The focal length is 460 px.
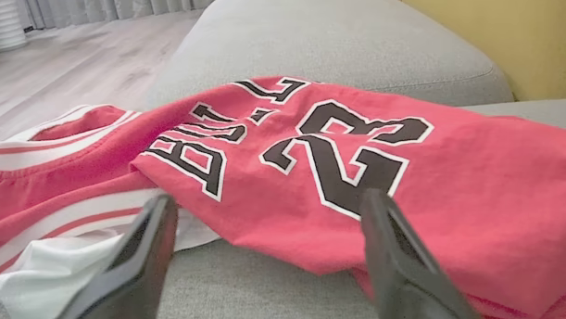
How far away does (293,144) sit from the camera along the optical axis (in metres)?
0.272

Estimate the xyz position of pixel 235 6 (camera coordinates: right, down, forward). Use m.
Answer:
(-0.127, -0.410, 1.225)

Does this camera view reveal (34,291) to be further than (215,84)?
No

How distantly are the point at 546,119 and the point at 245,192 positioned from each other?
0.298 meters

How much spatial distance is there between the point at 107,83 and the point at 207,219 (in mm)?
1990

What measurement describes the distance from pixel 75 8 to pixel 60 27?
21.0 cm

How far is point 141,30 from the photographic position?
10.319ft

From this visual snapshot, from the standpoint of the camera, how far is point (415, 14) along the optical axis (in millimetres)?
948

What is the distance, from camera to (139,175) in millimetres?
266

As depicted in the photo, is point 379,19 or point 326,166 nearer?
point 326,166

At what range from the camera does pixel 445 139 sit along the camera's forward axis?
255 mm

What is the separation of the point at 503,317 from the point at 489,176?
0.229ft

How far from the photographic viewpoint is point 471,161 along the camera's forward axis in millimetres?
244

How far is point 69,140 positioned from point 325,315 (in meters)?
0.187

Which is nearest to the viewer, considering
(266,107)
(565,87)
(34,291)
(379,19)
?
(34,291)

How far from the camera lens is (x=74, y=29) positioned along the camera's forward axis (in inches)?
140.85

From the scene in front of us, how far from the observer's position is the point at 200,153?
267 mm

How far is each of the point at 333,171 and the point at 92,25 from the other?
3799 mm

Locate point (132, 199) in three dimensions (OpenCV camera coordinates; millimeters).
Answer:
(-87, 23, 259)

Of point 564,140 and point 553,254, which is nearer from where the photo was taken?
point 553,254

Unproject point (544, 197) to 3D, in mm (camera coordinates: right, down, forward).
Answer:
(127, 18, 226)

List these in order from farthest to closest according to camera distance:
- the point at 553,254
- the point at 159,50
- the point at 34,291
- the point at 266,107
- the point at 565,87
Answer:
the point at 159,50, the point at 565,87, the point at 266,107, the point at 34,291, the point at 553,254

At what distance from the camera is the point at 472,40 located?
869 millimetres
